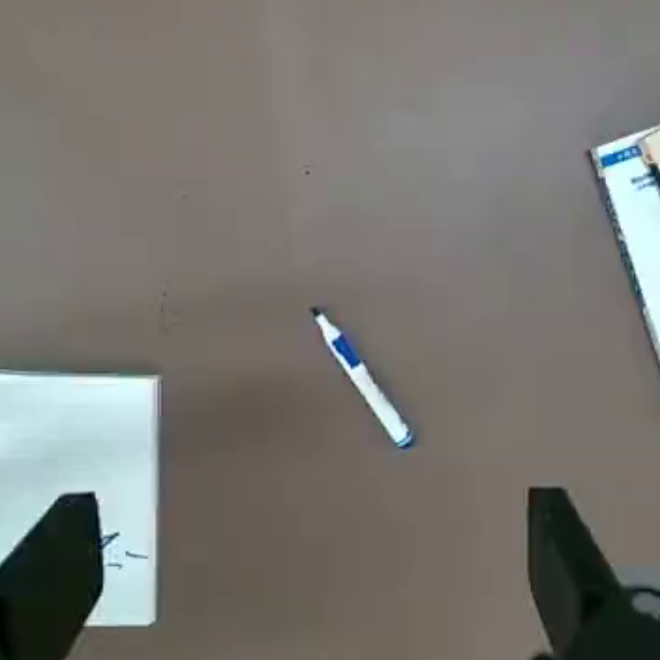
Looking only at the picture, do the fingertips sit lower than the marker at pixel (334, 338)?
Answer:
yes
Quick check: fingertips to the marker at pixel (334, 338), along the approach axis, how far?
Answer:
16.9 inches
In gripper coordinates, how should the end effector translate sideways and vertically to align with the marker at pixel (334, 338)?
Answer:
0.6 inches to the left, then 3.0 inches down
